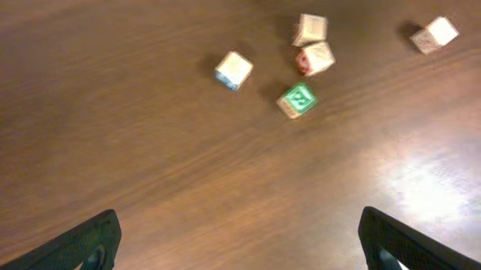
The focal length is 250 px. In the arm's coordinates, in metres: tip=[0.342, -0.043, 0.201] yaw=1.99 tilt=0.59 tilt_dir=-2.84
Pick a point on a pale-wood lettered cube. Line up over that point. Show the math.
Pale-wood lettered cube: at (440, 33)
Spot straight below the gripper: (226, 184)
Gap right in the image: about 0.282 m
Gap up in the image: about 0.202 m
Image right, in the arm's axes = (cos(yaw), sin(yaw)) = (cos(1.99), sin(1.99)) = (-0.407, 0.913)
Image up, in the arm's axes = (-sin(yaw), cos(yaw)) = (-0.913, -0.407)
Move = gap right * image right + gap up * image up = 0.282 * (-0.407, 0.913) + 0.202 * (-0.913, -0.407) = (-0.299, 0.175) m
Target = tip + move = (0.342, -0.043) + (-0.299, 0.175) = (0.043, 0.132) m
Length of the move = sqrt((-0.299)^2 + 0.175^2) = 0.346 m
Lined up before moving (within 0.02 m)? 0.346 >= 0.02, so no
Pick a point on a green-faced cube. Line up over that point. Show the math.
Green-faced cube: at (297, 100)
Spot straight below the gripper: (226, 184)
Gap right in the image: about 0.084 m
Gap up in the image: about 0.102 m
Image right, in the arm's axes = (cos(yaw), sin(yaw)) = (cos(1.99), sin(1.99)) = (-0.407, 0.913)
Image up, in the arm's axes = (-sin(yaw), cos(yaw)) = (-0.913, -0.407)
Move = gap right * image right + gap up * image up = 0.084 * (-0.407, 0.913) + 0.102 * (-0.913, -0.407) = (-0.127, 0.035) m
Target = tip + move = (0.342, -0.043) + (-0.127, 0.035) = (0.215, -0.008) m
Length of the move = sqrt((-0.127)^2 + 0.035^2) = 0.132 m
Lined up before moving (within 0.02 m)? 0.132 >= 0.02, so no
